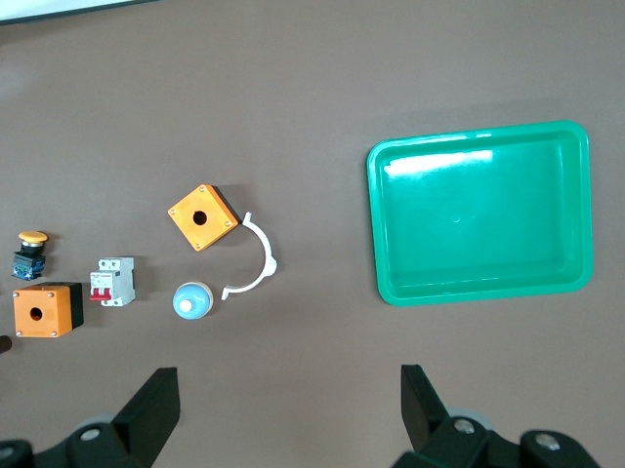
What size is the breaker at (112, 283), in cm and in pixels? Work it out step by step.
True size ≈ 7.7 cm
Opposite edges: (112, 257), (112, 305)
Size in pixels = 305 − 257 = 48 px
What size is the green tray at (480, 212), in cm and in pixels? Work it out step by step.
True size ≈ 32.7 cm
Opposite edges: (373, 223), (589, 204)
Size in pixels = √((589 − 373)² + (223 − 204)²) = 217 px
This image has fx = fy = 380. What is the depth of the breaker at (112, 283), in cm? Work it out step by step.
Distance = focal length × true size ÷ size in pixels = 380 × 7.7 ÷ 48 = 61.0 cm
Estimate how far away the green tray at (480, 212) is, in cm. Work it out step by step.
Distance = focal length × true size ÷ size in pixels = 380 × 32.7 ÷ 217 = 57.3 cm
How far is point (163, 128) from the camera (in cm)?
62.5
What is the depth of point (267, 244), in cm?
61.6
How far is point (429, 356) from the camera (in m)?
0.64
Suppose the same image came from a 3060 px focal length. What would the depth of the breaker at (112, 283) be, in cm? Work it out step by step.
Distance = focal length × true size ÷ size in pixels = 3060 × 7.7 ÷ 48 = 490.9 cm
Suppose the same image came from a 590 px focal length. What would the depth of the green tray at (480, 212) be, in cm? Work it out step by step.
Distance = focal length × true size ÷ size in pixels = 590 × 32.7 ÷ 217 = 88.9 cm
